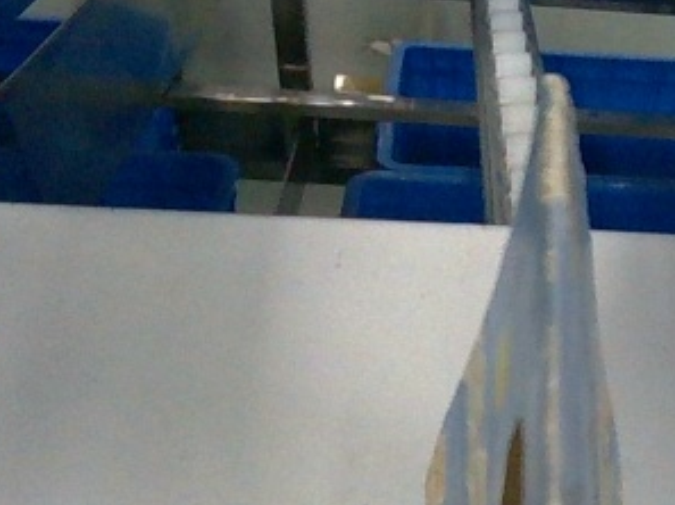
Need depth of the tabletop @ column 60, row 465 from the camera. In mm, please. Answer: Close to 258 mm.
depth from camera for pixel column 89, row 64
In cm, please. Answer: That's 46.1 cm.
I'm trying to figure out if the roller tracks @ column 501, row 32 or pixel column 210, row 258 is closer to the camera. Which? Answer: That's pixel column 210, row 258.
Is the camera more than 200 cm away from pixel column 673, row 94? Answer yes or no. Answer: No
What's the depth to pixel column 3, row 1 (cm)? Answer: That's 56.5 cm.
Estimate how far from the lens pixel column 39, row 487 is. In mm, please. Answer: I'd estimate 254 mm.
